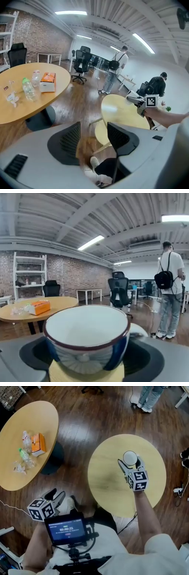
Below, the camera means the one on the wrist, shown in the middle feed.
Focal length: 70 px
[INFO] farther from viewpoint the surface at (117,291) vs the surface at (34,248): the surface at (34,248)
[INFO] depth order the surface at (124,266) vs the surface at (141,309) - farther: the surface at (124,266)
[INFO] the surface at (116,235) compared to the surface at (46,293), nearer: the surface at (46,293)
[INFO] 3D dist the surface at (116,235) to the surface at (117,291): 2.33 m
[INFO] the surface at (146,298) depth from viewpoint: 4.43 m
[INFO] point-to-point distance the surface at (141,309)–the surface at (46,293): 3.33 m
